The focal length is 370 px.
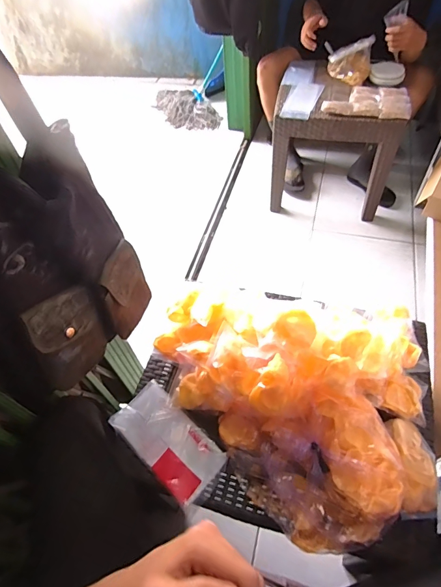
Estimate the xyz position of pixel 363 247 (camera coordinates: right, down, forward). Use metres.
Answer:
(0.575, -0.184, 1.482)

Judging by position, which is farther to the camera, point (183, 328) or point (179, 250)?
point (179, 250)

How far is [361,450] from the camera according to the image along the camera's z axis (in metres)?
0.559

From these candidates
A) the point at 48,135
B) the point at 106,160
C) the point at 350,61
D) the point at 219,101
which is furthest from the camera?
the point at 219,101

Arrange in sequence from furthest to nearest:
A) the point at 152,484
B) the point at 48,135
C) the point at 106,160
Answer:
the point at 106,160 → the point at 152,484 → the point at 48,135

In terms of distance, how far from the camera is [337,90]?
133.6cm

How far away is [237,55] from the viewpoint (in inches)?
64.33

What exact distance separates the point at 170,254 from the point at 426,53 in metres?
1.425

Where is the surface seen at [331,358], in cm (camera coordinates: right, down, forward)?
(17.7, 10.4, 58.8)

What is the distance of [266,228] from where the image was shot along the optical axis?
1.583 m

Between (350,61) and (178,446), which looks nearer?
(178,446)

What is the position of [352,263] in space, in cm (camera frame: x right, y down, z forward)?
(51.1, -11.7, 142.9)

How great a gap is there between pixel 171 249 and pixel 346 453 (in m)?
1.141

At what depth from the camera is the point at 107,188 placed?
1.750m

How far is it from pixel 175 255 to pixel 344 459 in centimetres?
111.0

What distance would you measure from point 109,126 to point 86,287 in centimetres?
197.8

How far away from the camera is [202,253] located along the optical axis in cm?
151.2

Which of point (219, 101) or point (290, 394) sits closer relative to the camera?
point (290, 394)

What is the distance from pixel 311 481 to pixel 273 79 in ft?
4.871

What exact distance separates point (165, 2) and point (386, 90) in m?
1.471

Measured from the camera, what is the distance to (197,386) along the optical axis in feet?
2.166

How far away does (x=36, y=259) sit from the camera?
20.03 inches

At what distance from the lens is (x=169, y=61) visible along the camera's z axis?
7.443 feet
